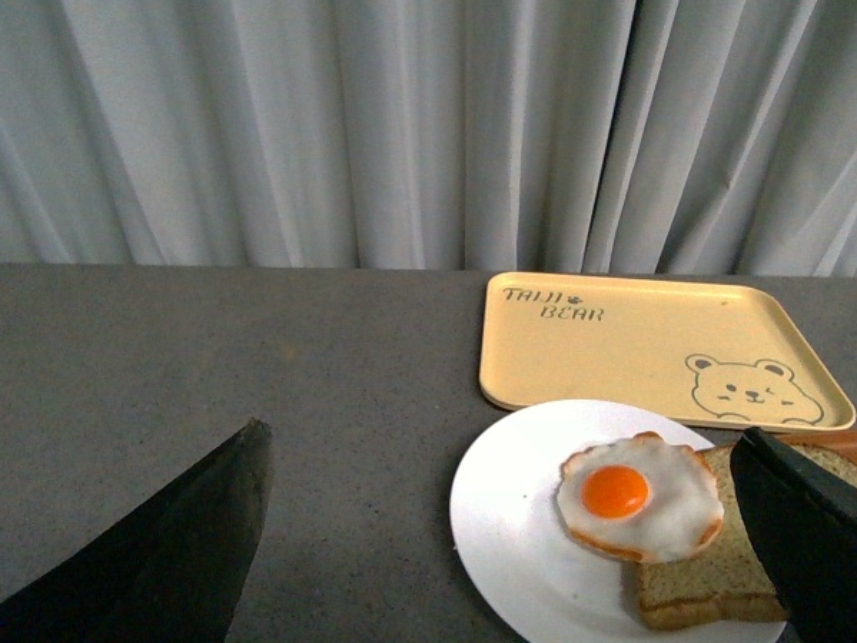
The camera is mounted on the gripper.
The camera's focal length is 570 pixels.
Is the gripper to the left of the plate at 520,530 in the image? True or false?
true
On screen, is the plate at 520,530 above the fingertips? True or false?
false
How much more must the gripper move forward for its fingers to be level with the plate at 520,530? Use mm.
177 mm
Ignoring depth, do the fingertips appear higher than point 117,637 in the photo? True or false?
true
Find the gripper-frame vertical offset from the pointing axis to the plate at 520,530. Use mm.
235 mm down
